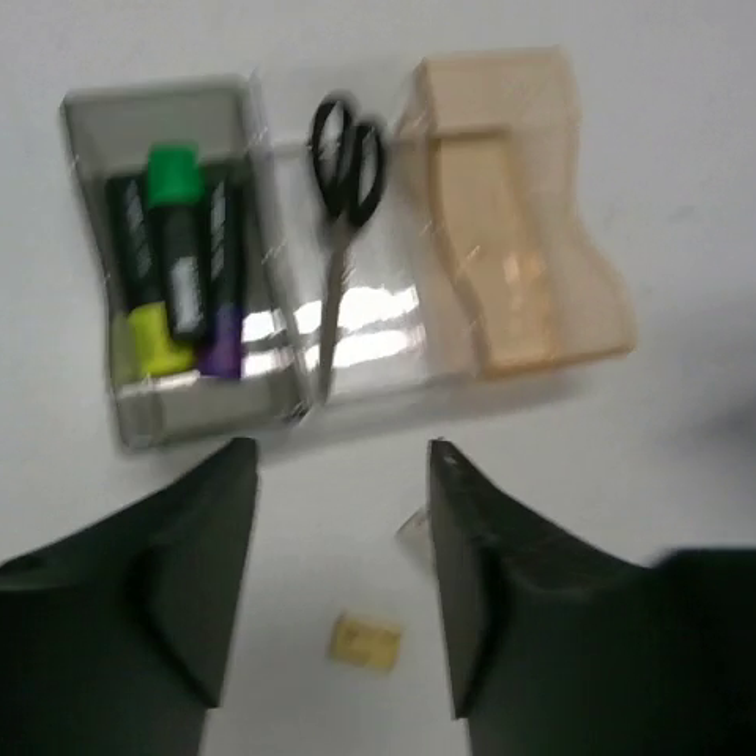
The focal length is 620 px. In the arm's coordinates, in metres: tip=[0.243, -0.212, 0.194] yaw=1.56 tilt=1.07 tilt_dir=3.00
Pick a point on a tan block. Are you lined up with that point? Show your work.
Tan block: pixel (366, 641)
Where the gripper would land, going straight down: (278, 474)
Gap right in the picture ≈ 0.045 m
Gap up in the picture ≈ -0.084 m
Picture right, in the arm's axes = (cos(yaw), sin(yaw)) = (cos(1.56), sin(1.56)) = (0.011, 1.000)
Picture up, in the arm's axes = (-sin(yaw), cos(yaw)) = (-1.000, 0.011)
Move = gap right × picture right + gap up × picture up = 0.045 × (0.011, 1.000) + (-0.084) × (-1.000, 0.011) = (0.084, 0.044) m
Goal = tip + move = (0.243, -0.212) + (0.084, 0.044) = (0.327, -0.168) m
Length of the move = √(0.084² + 0.044²) = 0.095 m
Lined up (within 0.02 m)? 0.095 ≥ 0.02, so no
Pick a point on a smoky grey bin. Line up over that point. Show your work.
Smoky grey bin: pixel (186, 413)
Where the gripper would land, going straight down: (278, 474)
Gap right in the picture ≈ -0.048 m
Gap up in the picture ≈ 0.030 m
Picture right, in the arm's axes = (cos(yaw), sin(yaw)) = (cos(1.56), sin(1.56)) = (0.011, 1.000)
Picture up, in the arm's axes = (-sin(yaw), cos(yaw)) = (-1.000, 0.011)
Move = gap right × picture right + gap up × picture up = -0.048 × (0.011, 1.000) + 0.030 × (-1.000, 0.011) = (-0.031, -0.048) m
Goal = tip + move = (0.243, -0.212) + (-0.031, -0.048) = (0.212, -0.260) m
Length of the move = √((-0.031)² + (-0.048)²) = 0.057 m
Already lined up (within 0.02 m)? 0.057 ≥ 0.02, so no
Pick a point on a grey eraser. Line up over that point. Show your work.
Grey eraser: pixel (415, 533)
Where the gripper would land, going straight down: (278, 474)
Gap right in the picture ≈ 0.071 m
Gap up in the picture ≈ -0.030 m
Picture right, in the arm's axes = (cos(yaw), sin(yaw)) = (cos(1.56), sin(1.56)) = (0.011, 1.000)
Picture up, in the arm's axes = (-sin(yaw), cos(yaw)) = (-1.000, 0.011)
Move = gap right × picture right + gap up × picture up = 0.071 × (0.011, 1.000) + (-0.030) × (-1.000, 0.011) = (0.031, 0.071) m
Goal = tip + move = (0.243, -0.212) + (0.031, 0.071) = (0.274, -0.141) m
Length of the move = √(0.031² + 0.071²) = 0.077 m
Already lined up (within 0.02 m)? 0.077 ≥ 0.02, so no
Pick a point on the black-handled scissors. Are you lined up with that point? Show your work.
Black-handled scissors: pixel (344, 189)
Where the gripper would land, going straight down: (278, 474)
Gap right in the picture ≈ 0.026 m
Gap up in the picture ≈ 0.142 m
Picture right, in the arm's axes = (cos(yaw), sin(yaw)) = (cos(1.56), sin(1.56)) = (0.011, 1.000)
Picture up, in the arm's axes = (-sin(yaw), cos(yaw)) = (-1.000, 0.011)
Move = gap right × picture right + gap up × picture up = 0.026 × (0.011, 1.000) + 0.142 × (-1.000, 0.011) = (-0.142, 0.028) m
Goal = tip + move = (0.243, -0.212) + (-0.142, 0.028) = (0.101, -0.184) m
Length of the move = √((-0.142)² + 0.028²) = 0.145 m
Lined up (within 0.02 m)? 0.145 ≥ 0.02, so no
